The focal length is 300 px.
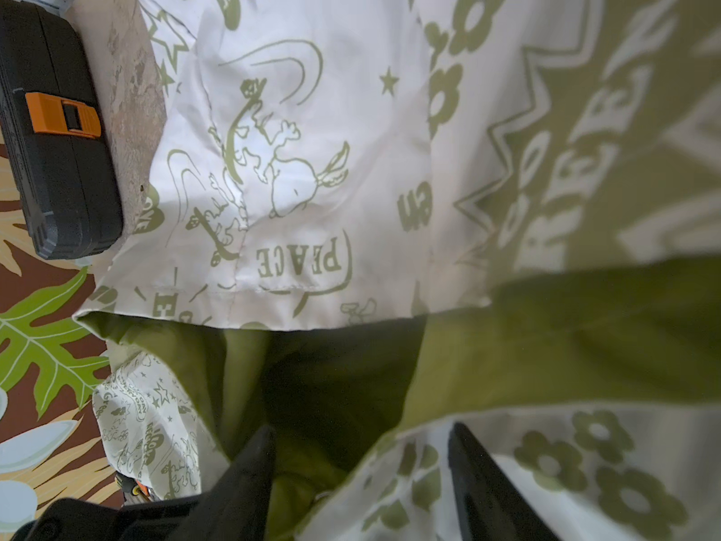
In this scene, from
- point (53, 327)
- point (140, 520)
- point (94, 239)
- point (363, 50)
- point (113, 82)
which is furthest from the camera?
point (53, 327)

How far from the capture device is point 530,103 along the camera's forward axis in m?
0.068

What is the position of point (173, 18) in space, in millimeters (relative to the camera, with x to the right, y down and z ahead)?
(-85, -107, 138)

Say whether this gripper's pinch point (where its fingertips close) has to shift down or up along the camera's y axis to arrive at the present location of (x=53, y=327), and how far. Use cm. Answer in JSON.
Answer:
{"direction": "down", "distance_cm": 3.9}

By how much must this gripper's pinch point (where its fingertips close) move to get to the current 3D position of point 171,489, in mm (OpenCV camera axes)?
(-199, 163, 222)

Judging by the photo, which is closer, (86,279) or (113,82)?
(113,82)

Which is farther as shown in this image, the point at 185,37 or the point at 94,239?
the point at 94,239

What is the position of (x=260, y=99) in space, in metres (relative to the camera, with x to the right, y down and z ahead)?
(-0.042, -0.067, 0.127)

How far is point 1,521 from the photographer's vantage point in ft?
1.584

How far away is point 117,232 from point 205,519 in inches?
16.05

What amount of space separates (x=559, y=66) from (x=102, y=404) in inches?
22.71

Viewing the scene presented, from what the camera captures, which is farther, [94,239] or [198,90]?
[94,239]

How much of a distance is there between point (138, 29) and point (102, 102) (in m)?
0.125

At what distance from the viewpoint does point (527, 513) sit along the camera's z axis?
2.46 inches

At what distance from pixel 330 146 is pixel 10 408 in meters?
0.693

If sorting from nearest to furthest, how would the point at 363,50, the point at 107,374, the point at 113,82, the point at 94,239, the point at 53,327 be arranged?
the point at 363,50 → the point at 113,82 → the point at 94,239 → the point at 53,327 → the point at 107,374

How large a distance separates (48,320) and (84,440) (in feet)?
0.731

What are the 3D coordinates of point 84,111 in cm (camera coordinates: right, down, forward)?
(-30.5, -16.4, 33.4)

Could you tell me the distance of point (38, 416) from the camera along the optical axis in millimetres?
503

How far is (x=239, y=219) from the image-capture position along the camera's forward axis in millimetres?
152

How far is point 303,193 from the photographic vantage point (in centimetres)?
12.9

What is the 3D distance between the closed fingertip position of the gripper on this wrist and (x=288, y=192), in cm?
9.6

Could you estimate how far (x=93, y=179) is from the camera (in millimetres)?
336

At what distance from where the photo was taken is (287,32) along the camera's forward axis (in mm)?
113

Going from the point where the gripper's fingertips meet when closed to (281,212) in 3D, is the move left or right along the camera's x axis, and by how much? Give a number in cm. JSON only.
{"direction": "left", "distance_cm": 3.6}

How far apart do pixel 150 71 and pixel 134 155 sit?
88 millimetres

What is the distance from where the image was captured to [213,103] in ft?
0.456
